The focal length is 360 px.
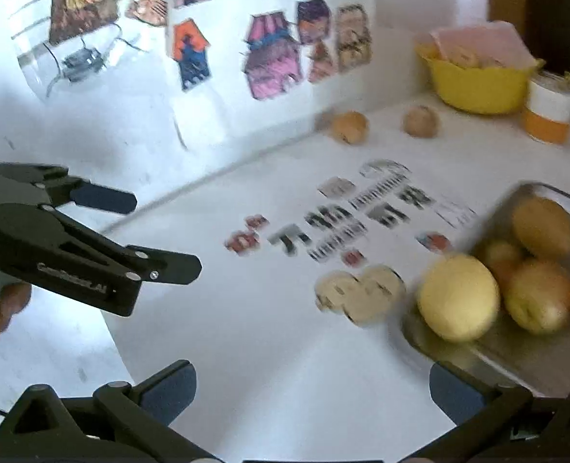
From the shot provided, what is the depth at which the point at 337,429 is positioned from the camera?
198 mm

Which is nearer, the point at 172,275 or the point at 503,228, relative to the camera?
the point at 172,275

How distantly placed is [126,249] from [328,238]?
0.205m

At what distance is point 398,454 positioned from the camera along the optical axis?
17.8cm

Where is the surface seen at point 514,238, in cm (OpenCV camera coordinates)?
(22.1, 0.1, 30.3)

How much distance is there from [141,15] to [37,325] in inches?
12.85

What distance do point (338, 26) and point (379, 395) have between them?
17.73 inches

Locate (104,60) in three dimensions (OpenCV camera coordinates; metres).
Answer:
(-0.182, -0.176, 0.304)

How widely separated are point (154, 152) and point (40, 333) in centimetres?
23.0

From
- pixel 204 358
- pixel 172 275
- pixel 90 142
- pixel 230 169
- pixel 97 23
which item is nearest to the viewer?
pixel 172 275

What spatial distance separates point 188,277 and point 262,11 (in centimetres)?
32.5

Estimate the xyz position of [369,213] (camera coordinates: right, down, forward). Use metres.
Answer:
(0.084, -0.018, 0.356)

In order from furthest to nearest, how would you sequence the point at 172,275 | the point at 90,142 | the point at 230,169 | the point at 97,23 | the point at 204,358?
the point at 230,169 > the point at 90,142 > the point at 97,23 > the point at 204,358 > the point at 172,275

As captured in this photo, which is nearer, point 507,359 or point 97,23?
point 507,359

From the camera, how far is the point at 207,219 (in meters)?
0.380

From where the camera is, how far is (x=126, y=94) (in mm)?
337

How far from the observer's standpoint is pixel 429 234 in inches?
12.71

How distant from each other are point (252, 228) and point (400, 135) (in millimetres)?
268

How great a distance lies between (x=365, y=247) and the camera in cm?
32.0

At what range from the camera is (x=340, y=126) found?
0.462m

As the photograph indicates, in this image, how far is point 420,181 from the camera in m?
0.391

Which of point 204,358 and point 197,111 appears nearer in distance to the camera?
point 204,358

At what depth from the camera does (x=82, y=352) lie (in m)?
0.268
